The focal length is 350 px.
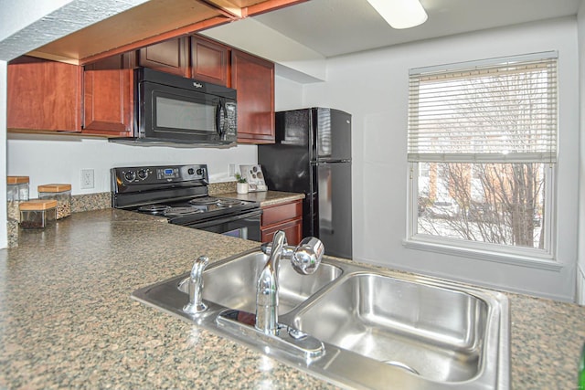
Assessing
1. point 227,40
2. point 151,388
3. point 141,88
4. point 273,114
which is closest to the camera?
point 151,388

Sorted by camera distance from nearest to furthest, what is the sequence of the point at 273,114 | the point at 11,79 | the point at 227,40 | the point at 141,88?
the point at 11,79 → the point at 141,88 → the point at 227,40 → the point at 273,114

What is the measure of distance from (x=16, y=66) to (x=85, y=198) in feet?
2.78

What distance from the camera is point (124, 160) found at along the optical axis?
2.37 m

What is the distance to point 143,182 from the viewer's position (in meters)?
2.38

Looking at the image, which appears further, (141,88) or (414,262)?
(414,262)

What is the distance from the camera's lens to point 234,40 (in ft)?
8.61

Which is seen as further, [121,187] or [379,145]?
[379,145]

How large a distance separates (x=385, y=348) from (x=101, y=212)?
182 cm

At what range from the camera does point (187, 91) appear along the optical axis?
2.22m

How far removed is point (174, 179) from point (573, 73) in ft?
10.3

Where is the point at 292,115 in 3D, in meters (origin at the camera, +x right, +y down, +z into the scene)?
(0.00, -0.71, 3.13)

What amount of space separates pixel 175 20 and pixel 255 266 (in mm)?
781

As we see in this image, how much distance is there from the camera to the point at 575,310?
0.78 metres

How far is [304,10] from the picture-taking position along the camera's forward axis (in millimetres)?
2566

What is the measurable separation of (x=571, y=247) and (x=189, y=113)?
301cm

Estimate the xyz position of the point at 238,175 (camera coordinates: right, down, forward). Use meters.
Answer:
(-0.49, -0.17, 3.14)

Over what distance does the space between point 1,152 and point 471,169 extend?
10.5ft

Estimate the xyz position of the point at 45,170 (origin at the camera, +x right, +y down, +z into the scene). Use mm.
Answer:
(-1395, -139, 1976)

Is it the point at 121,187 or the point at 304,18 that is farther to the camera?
the point at 304,18

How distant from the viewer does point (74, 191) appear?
6.88 ft

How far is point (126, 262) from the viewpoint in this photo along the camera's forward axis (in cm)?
108

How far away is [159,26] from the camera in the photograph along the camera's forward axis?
1.01 metres
